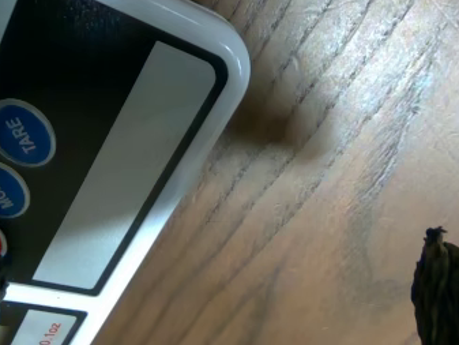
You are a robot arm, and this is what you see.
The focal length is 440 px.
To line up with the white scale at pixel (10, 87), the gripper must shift left.
